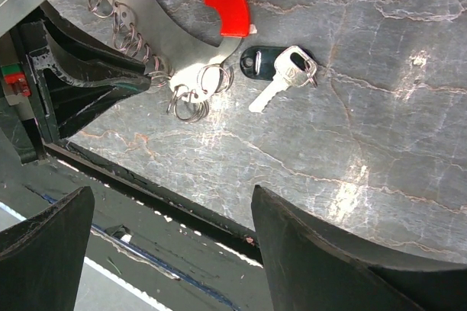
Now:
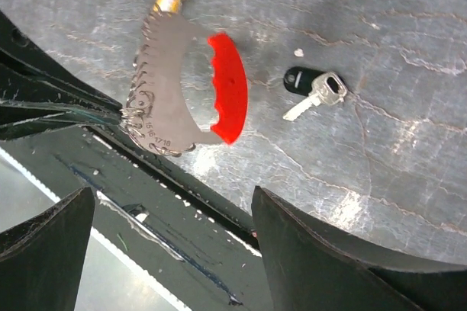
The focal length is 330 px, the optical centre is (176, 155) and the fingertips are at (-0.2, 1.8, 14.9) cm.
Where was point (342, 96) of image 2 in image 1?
[312, 73]
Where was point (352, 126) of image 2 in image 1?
[332, 107]
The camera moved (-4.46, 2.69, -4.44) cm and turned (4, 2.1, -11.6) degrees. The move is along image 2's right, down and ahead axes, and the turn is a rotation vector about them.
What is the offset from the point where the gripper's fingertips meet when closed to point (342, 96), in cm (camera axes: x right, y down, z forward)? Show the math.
Match in image 1: (312, 73)
Lens distortion: small
Corrected for the turn = (312, 73) rotated by (-4, -2.1, 11.6) degrees = (308, 125)
Disparity in x = 308 - 342 = -34 px
Pixels from centre = 308 - 176 = 132 px
Depth = (focal length × move right - pixels from centre × move ahead) / disparity = (330 × (-4.46) - 132 × (-4.44)) / (-34) = (-1471.8 - (-586.08)) / (-34) = -885.72 / (-34) = 26.1 cm
Right of the camera = (x - centre x) × depth / focal length = (342 - 176) × 26.1 / 330 = 13.1 cm
Down from the camera = (y - centre y) × depth / focal length = (96 - 155) × 26.1 / 330 = -4.7 cm
From the fingertips = (right, down, depth) - fingertips = (13.1, -4.7, 26.1) - (-0.2, 1.8, 14.9) = (13.3, -6.5, 11.2) cm
Is that point where the fingertips would close? no
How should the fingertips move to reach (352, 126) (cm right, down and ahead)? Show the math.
Match in image 1: (332, 107)
Lens distortion: small
Corrected for the turn = (332, 107) rotated by (-4, -2.1, 11.6) degrees = (321, 161)
Disparity in y = 161 - 126 = 35 px
Pixels from centre = 161 - 155 = 6 px
Depth = (focal length × move down - pixels from centre × move ahead) / disparity = (330 × 2.69 - 6 × (-4.44)) / 35 = (887.7 - (-26.64)) / 35 = 914.34 / 35 = 26.1 cm
Right of the camera ≈ 14.1 cm
Down from the camera ≈ -2.3 cm
From the fingertips = (right, down, depth) - fingertips = (14.1, -2.3, 26.1) - (-0.2, 1.8, 14.9) = (14.3, -4.1, 11.2) cm
Is that point where the fingertips would close? no
